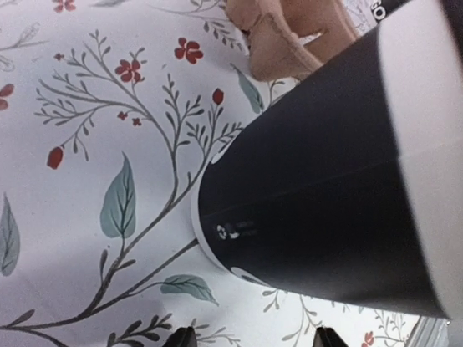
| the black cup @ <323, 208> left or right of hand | Right |
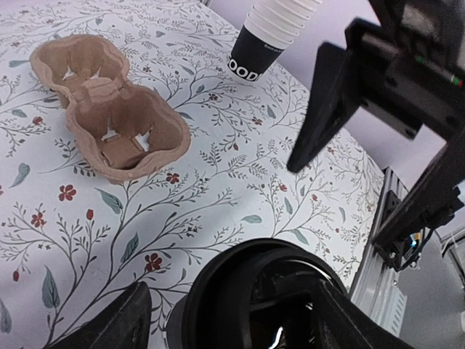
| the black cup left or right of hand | Right |
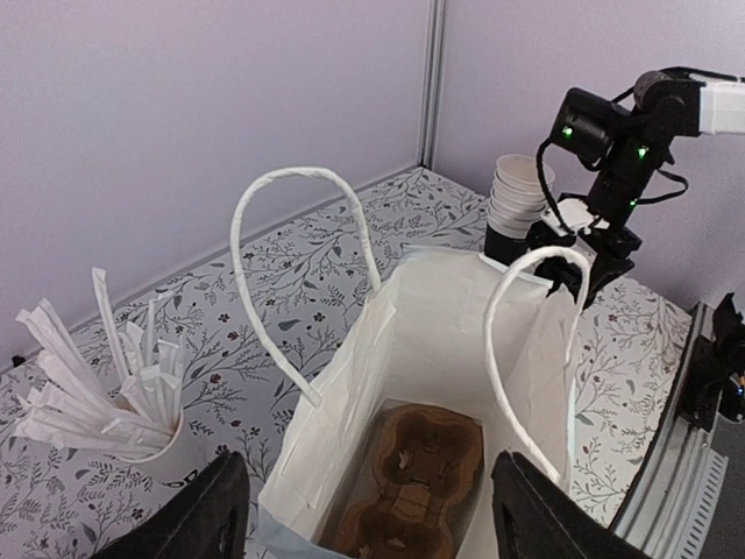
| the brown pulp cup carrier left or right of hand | Right |
